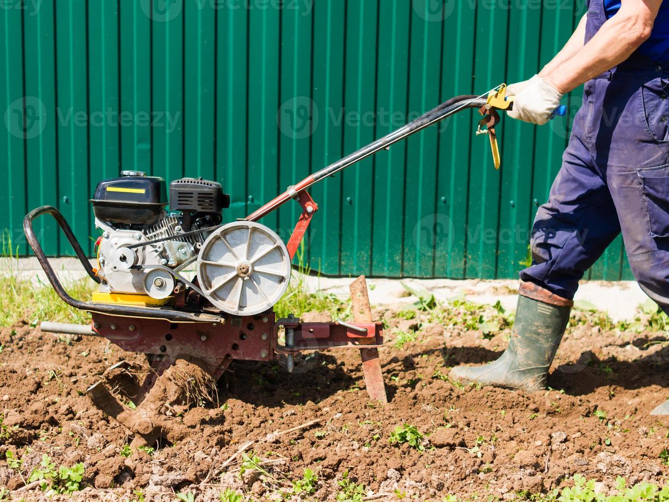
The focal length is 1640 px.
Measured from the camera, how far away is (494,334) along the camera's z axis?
9391 millimetres

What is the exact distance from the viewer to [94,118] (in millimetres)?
11280

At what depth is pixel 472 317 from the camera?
9.94m

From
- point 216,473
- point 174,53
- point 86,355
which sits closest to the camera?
point 216,473

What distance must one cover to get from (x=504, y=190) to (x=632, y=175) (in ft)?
15.4

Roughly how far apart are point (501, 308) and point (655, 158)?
3.48 metres

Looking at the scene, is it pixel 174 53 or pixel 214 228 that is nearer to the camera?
pixel 214 228

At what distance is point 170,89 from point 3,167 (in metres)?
1.31

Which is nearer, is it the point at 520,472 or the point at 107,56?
the point at 520,472

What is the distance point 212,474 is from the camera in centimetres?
607

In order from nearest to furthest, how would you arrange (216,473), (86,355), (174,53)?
(216,473) < (86,355) < (174,53)

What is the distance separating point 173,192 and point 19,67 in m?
4.61

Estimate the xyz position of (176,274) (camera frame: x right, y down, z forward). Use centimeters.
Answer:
(-66, 10, 681)

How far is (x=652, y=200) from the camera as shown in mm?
6665

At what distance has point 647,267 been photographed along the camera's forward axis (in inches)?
269

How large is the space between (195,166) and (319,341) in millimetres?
4321

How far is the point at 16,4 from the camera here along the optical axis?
1100 cm

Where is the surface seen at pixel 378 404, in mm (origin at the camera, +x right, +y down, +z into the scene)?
(194, 684, 7313)

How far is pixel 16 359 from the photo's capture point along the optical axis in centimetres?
812

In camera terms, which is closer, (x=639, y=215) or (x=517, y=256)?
(x=639, y=215)

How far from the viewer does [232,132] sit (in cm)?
1126

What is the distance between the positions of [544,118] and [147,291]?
1797 millimetres

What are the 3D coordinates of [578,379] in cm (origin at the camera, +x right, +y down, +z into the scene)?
(122, 64, 819)
